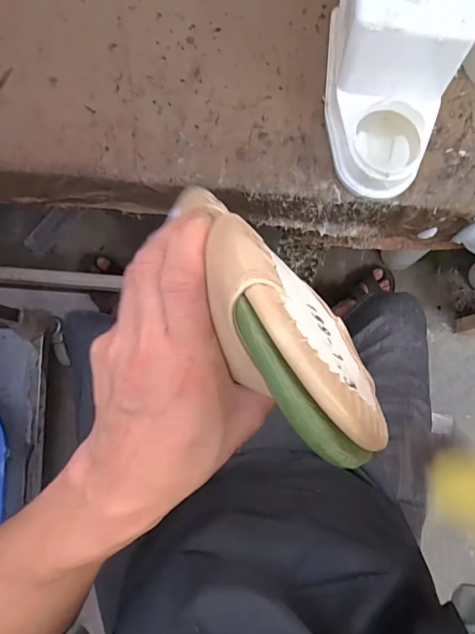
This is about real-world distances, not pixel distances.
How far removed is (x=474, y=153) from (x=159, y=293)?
1.290 feet

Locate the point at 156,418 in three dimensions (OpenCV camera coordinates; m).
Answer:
(-0.035, 0.046, 0.195)

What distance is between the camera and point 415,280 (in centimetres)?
107.8

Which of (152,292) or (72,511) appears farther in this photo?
(72,511)

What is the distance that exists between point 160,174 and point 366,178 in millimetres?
199

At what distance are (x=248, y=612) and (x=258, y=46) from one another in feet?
1.629

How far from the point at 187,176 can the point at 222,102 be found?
3.37 inches

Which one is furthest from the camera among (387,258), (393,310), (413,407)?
(387,258)

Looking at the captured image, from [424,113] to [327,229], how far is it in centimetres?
15.3

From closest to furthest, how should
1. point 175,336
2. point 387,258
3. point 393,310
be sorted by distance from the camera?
point 175,336
point 393,310
point 387,258

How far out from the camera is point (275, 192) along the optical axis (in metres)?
0.423

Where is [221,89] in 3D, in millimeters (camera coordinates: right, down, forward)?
(-14, -230, 439)

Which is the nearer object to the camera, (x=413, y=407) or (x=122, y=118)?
(x=122, y=118)

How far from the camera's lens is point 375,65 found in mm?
346

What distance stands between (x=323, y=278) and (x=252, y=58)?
71.1 centimetres

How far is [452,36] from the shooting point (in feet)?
1.042

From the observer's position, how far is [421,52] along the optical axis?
331 mm

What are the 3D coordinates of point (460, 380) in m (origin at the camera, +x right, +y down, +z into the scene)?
(0.587, 0.164, 1.041)

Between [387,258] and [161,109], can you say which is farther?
[387,258]

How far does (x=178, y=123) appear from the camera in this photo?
43.5 centimetres

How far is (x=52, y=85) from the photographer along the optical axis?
448 millimetres

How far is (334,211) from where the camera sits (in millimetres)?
448

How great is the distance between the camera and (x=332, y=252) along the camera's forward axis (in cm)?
109.4
